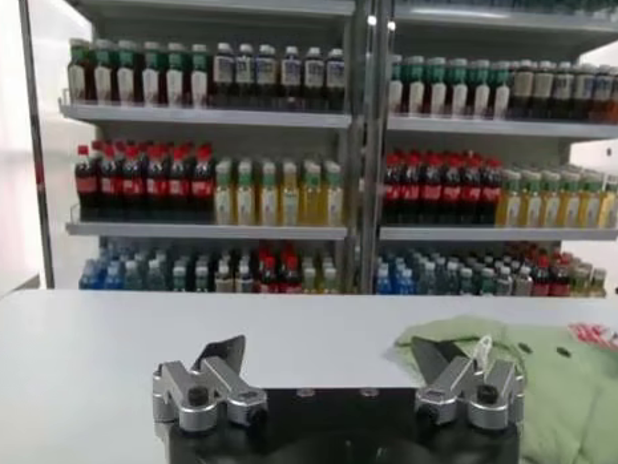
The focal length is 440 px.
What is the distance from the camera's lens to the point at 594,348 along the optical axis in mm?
461

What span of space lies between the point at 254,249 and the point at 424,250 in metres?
0.653

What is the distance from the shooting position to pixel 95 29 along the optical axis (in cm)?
157.9

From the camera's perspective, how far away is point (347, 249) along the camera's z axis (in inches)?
57.43

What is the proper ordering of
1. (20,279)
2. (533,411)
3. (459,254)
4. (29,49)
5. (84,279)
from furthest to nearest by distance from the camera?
(459,254) > (84,279) > (29,49) > (20,279) > (533,411)

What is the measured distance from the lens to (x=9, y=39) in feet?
6.217

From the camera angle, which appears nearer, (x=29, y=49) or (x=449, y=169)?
(x=29, y=49)

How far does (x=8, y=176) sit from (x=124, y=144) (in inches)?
36.39

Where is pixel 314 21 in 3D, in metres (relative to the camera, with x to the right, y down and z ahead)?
(0.017, -0.700, 1.477)

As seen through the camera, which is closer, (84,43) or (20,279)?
(20,279)

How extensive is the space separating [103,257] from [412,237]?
1.077 metres

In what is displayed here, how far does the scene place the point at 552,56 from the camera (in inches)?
69.20

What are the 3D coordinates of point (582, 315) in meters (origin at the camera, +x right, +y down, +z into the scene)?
(0.381, 0.117, 0.609)

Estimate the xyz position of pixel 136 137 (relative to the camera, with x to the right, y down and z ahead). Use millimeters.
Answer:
(-646, -352, 1633)

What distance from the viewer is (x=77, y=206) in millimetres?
1410

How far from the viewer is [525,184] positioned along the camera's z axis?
5.009 feet

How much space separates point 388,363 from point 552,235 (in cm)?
129.9

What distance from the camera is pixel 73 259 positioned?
168.0cm

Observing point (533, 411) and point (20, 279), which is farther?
point (20, 279)

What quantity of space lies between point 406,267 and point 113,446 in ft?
4.617

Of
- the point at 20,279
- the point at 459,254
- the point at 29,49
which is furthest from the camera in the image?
the point at 459,254

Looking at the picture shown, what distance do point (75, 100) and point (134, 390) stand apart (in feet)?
4.034

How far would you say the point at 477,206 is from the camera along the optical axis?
1.518 meters
